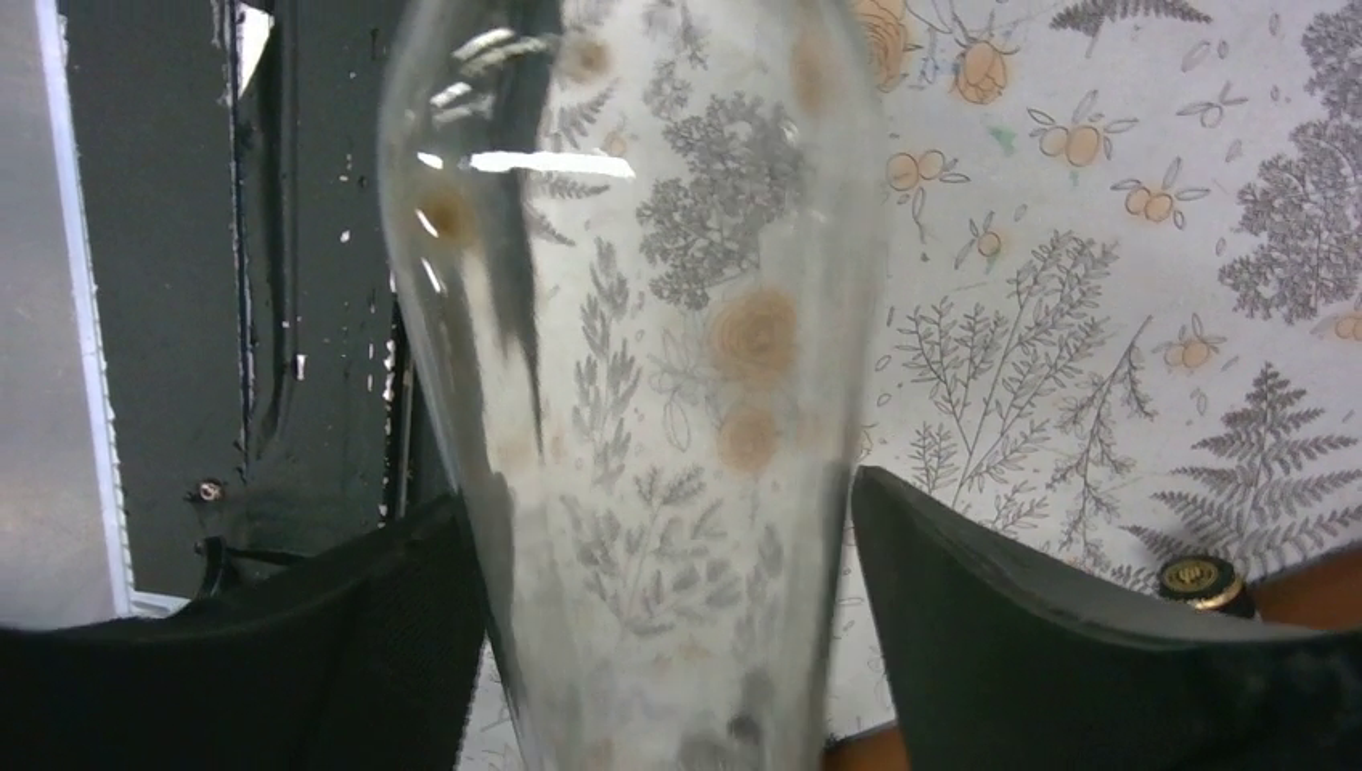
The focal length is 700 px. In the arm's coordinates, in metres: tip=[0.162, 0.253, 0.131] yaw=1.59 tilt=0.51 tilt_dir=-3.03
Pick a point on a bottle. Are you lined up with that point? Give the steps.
Bottle: at (632, 143)
Spot straight below the gripper: (705, 322)
Gap right in the picture: about -0.025 m
Gap up in the picture: about 0.064 m
Picture right, in the arm's axes = (cos(yaw), sin(yaw)) = (cos(1.59), sin(1.59)) = (-0.019, 1.000)
Picture up, in the arm's axes = (-sin(yaw), cos(yaw)) = (-1.000, -0.019)
Move = gap right * picture right + gap up * picture up = -0.025 * (-0.019, 1.000) + 0.064 * (-1.000, -0.019) = (-0.064, -0.026) m
Goal = tip + move = (0.162, 0.253) + (-0.064, -0.026) = (0.098, 0.227) m
Distance to move = sqrt((-0.064)^2 + (-0.026)^2) = 0.069 m
Lined up (within 0.02 m)? 0.069 >= 0.02, so no
